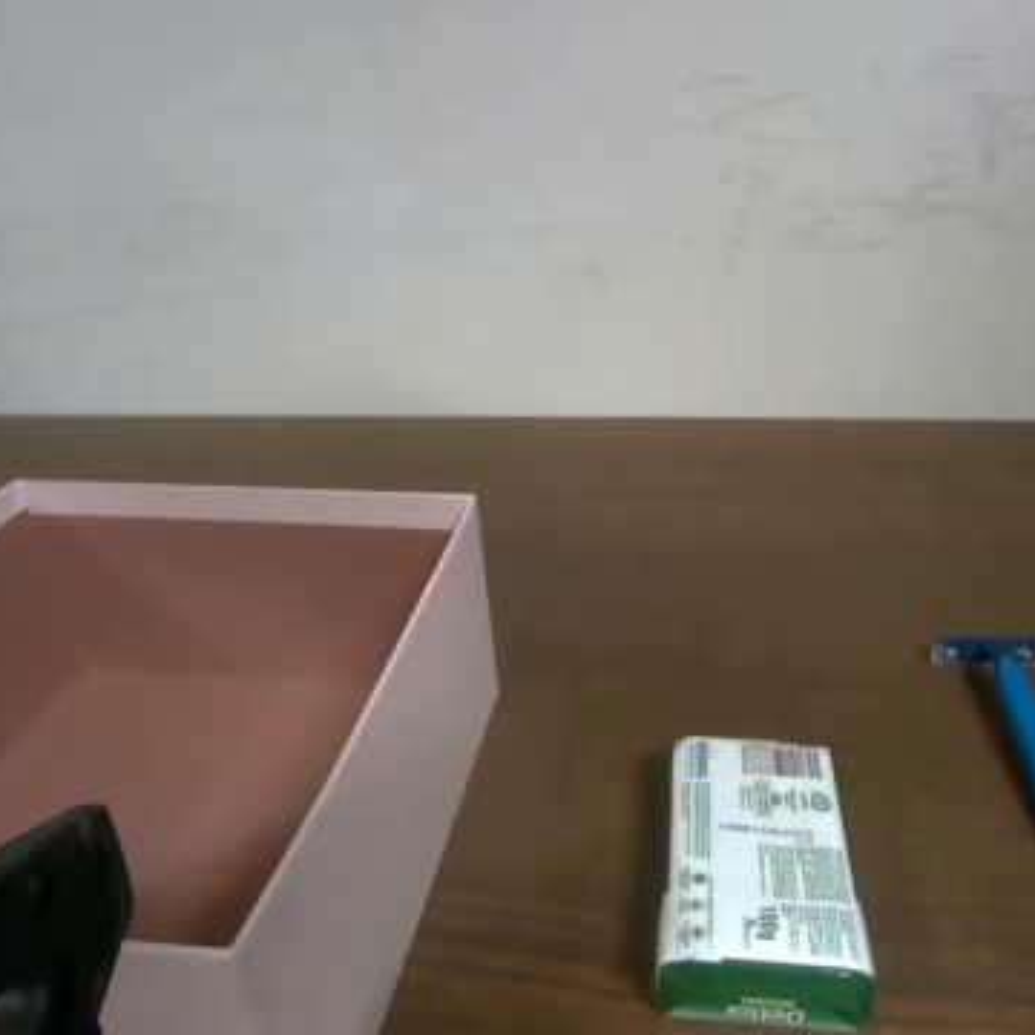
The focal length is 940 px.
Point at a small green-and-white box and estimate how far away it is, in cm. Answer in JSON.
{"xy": [769, 875], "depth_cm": 26.4}
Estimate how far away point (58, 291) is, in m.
0.64
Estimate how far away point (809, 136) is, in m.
0.53
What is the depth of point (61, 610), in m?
0.39
